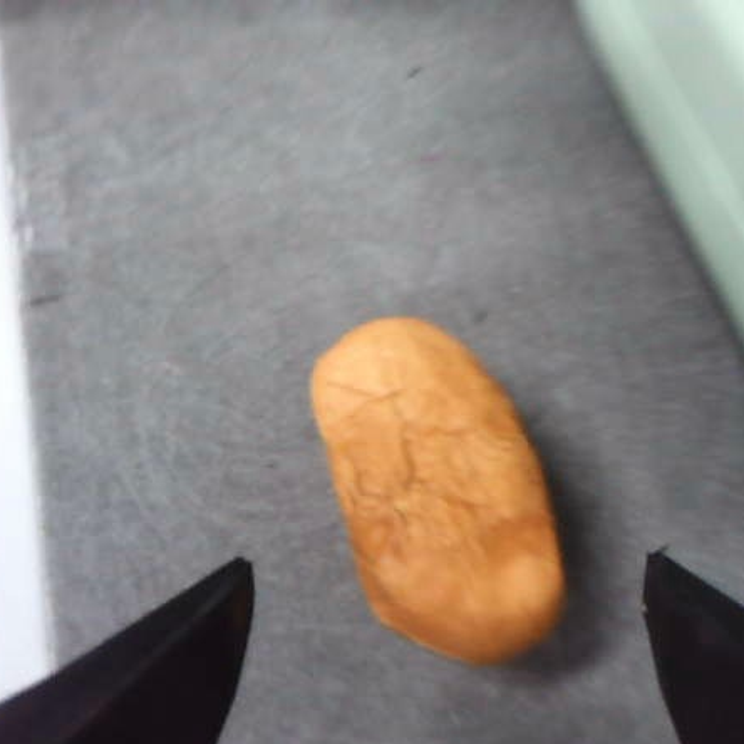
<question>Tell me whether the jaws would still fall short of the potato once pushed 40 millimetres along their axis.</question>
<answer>yes</answer>
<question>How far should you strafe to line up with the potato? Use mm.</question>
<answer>left 4</answer>
